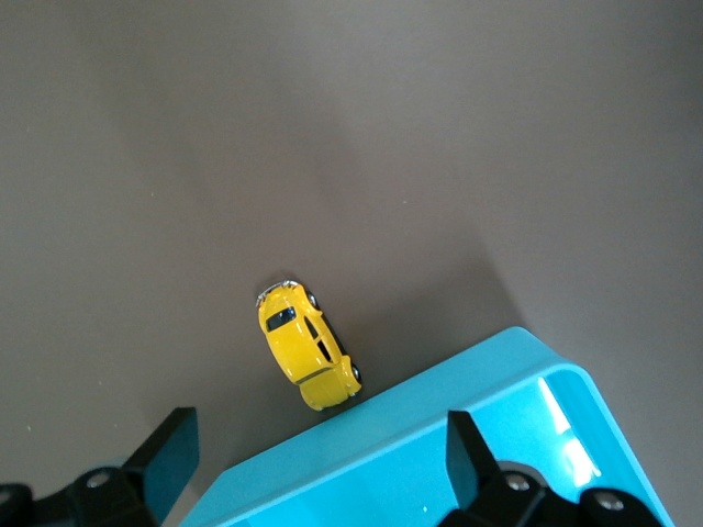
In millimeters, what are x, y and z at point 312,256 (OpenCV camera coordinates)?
(-33, -7, 339)

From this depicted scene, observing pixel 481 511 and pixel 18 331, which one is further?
pixel 18 331

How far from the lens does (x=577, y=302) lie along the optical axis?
1.060 ft

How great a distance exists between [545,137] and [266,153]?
0.678 feet

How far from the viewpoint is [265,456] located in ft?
1.169

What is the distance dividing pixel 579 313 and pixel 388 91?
8.72 inches

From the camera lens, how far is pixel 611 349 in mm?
327

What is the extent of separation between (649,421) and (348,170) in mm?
309

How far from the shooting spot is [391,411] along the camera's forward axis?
301mm

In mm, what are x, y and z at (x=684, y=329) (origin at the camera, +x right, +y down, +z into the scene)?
(250, 49, 319)

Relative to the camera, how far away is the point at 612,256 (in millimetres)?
314

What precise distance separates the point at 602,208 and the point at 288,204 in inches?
9.23

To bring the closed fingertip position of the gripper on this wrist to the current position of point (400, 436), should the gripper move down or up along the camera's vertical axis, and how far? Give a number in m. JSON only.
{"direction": "down", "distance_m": 0.043}

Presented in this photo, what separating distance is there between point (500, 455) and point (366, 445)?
0.477ft

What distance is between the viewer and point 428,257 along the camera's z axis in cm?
32.9

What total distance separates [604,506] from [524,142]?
0.265 metres

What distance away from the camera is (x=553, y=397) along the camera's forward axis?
0.337m

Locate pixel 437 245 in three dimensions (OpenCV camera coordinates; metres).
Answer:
(0.064, -0.015, 0.326)

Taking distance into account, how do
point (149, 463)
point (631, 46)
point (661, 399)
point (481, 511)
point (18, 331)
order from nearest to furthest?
point (481, 511), point (149, 463), point (631, 46), point (661, 399), point (18, 331)

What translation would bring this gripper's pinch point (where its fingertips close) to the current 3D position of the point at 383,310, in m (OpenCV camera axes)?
(0.035, -0.024, 0.177)

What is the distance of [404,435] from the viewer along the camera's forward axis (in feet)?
0.831

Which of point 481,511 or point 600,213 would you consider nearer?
point 481,511

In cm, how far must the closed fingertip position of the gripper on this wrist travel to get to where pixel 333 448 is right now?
14.8

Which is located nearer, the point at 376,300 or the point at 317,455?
the point at 317,455

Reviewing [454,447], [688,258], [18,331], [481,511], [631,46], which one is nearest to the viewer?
[481,511]

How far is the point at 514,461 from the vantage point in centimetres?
35.1

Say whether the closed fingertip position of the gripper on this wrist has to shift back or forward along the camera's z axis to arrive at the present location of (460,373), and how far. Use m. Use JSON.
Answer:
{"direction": "forward", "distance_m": 0.130}
